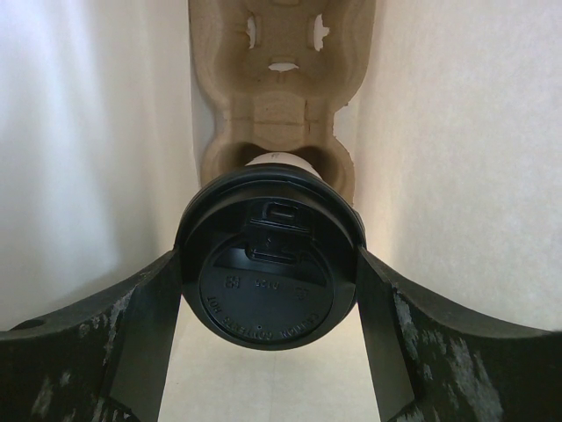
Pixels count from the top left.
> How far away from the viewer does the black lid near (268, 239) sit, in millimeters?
Roughly 140 millimeters from the viewpoint.
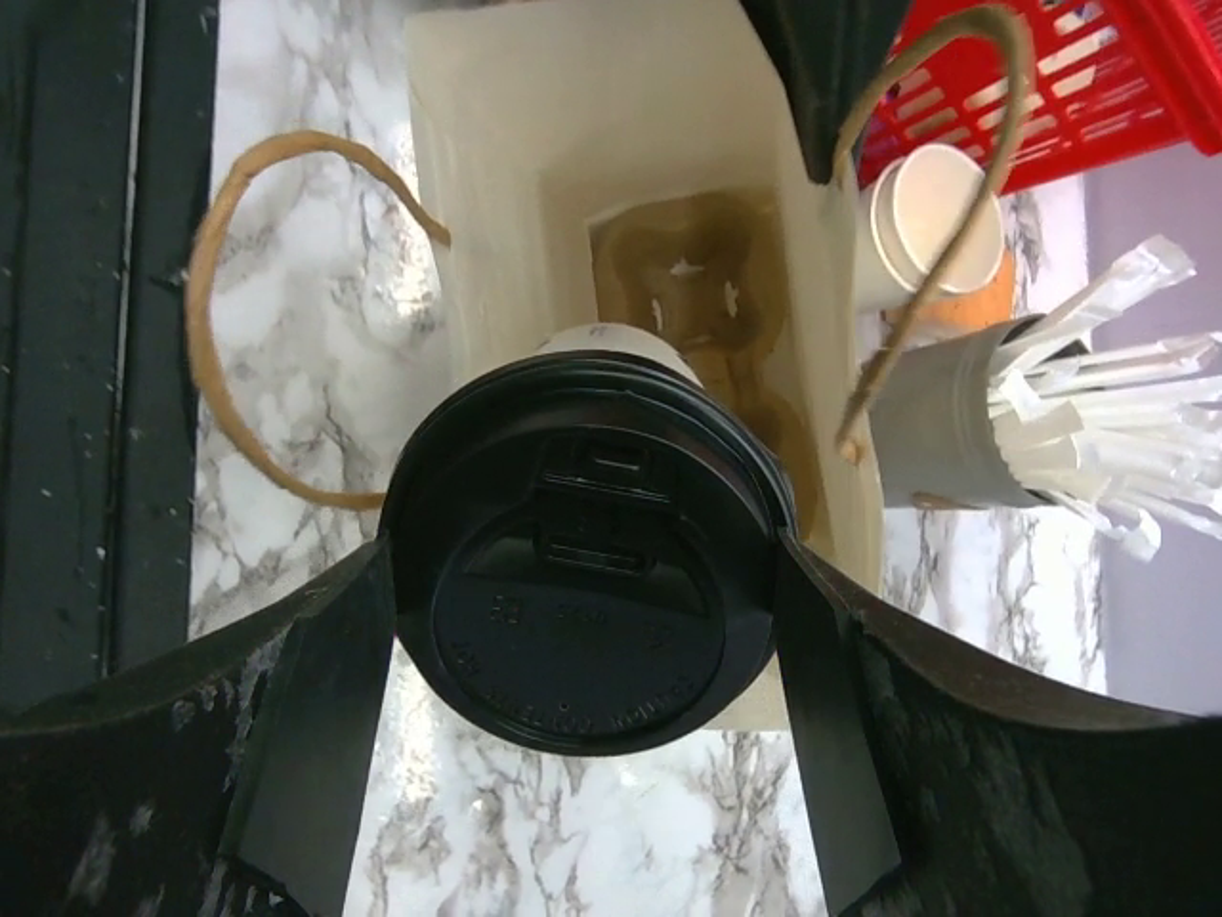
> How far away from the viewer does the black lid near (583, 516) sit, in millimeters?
Roughly 141 millimeters from the viewpoint.
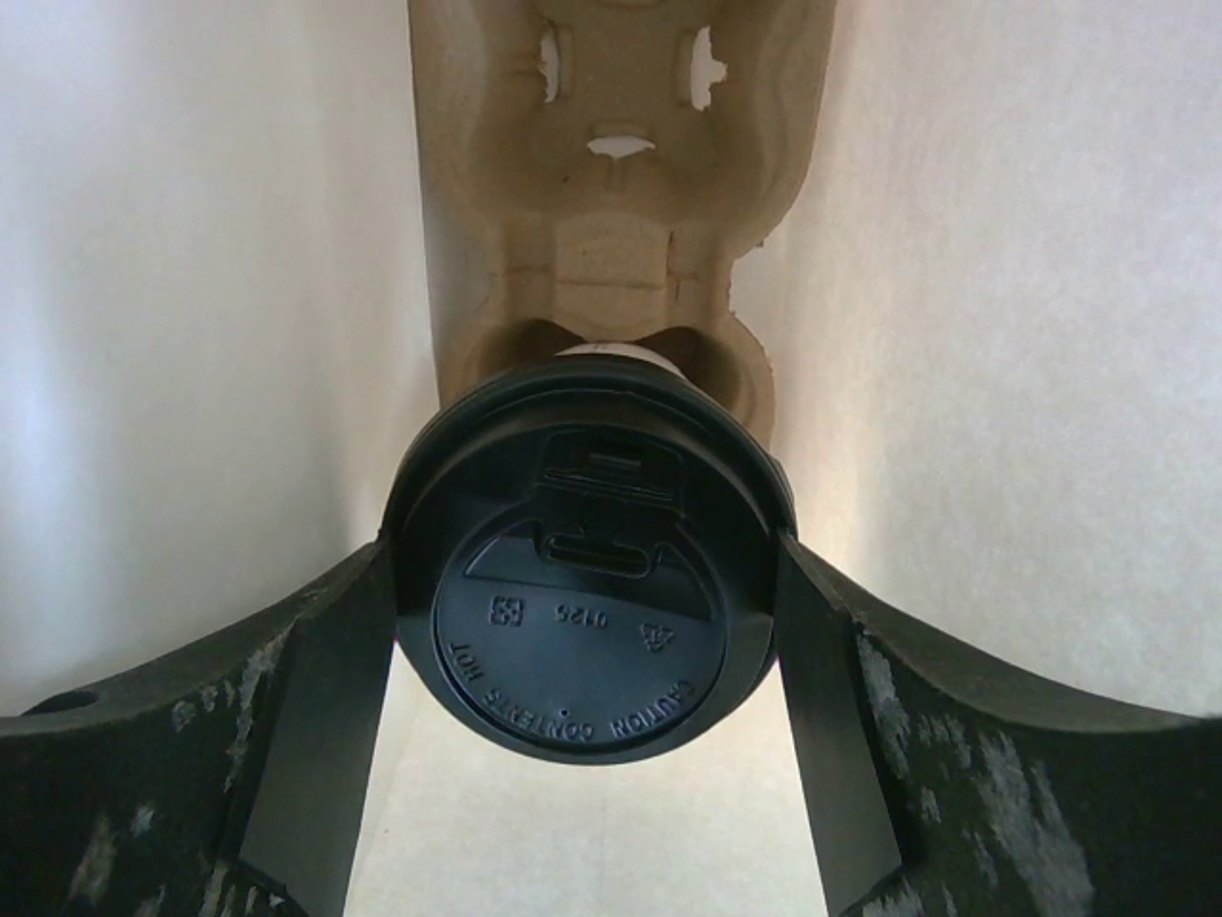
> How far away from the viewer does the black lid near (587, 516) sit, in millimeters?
Roughly 140 millimeters from the viewpoint.
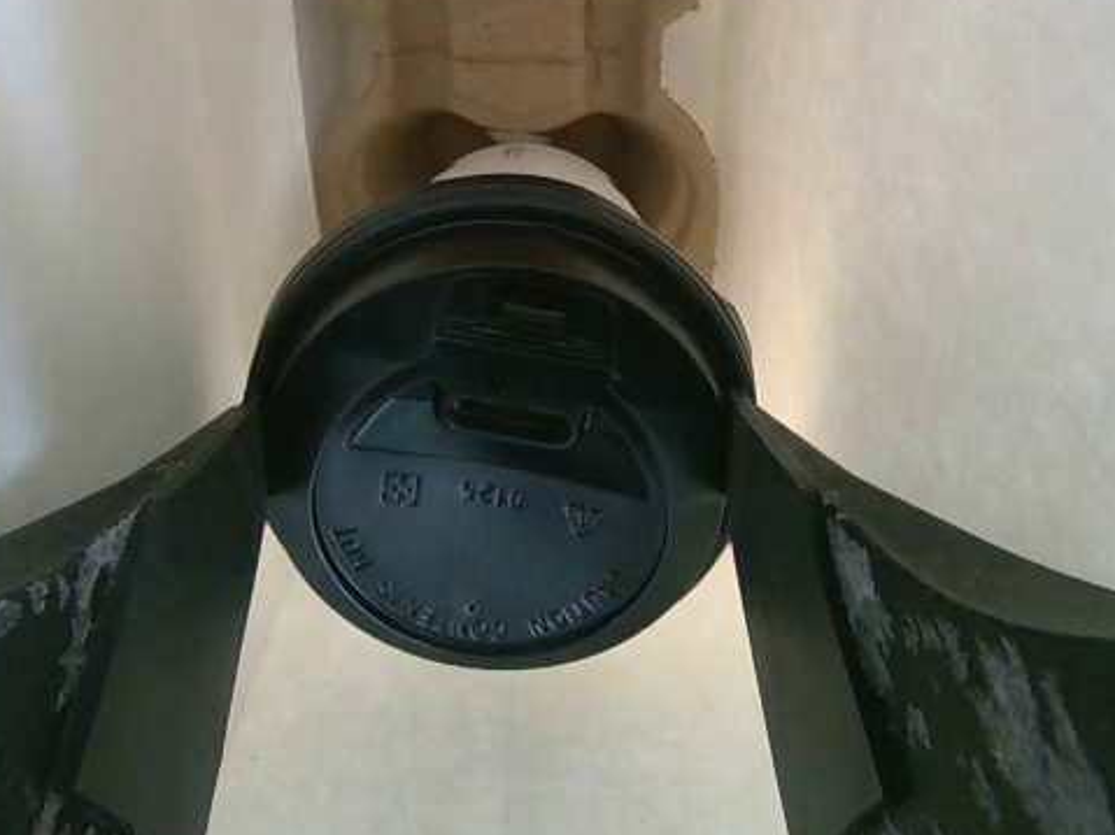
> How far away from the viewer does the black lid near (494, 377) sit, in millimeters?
Roughly 140 millimeters from the viewpoint.
